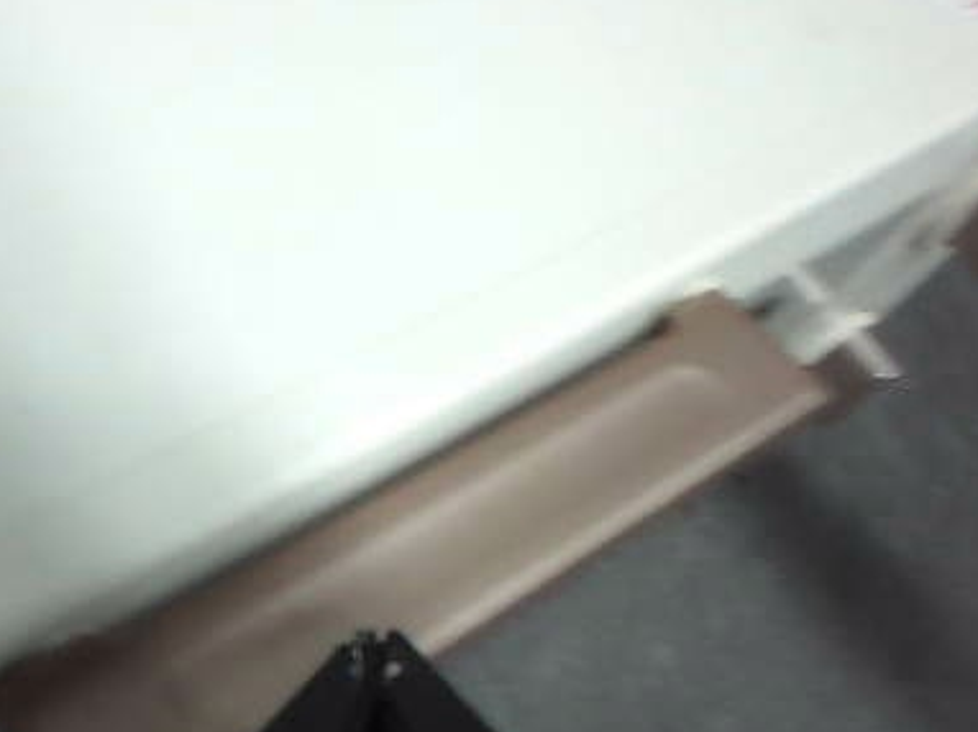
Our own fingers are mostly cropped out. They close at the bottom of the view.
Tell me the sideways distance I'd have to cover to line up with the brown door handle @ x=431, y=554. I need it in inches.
Measured sideways from the fingers, the position of the brown door handle @ x=431, y=554 is 0.3 inches right.
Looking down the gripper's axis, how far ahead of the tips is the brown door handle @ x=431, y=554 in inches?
The gripper's remaining advance to be level with the brown door handle @ x=431, y=554 is 1.7 inches.
